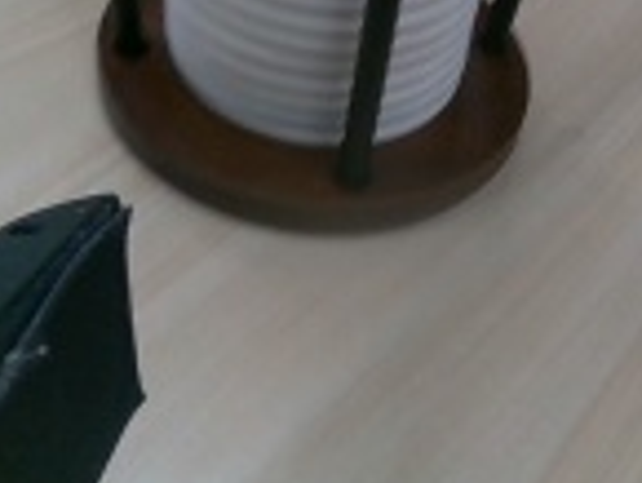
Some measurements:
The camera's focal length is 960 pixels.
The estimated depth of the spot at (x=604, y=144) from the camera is 9.7in.
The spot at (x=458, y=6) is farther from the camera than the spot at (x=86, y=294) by 4.8in.
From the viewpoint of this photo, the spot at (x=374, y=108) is 7.6in away.
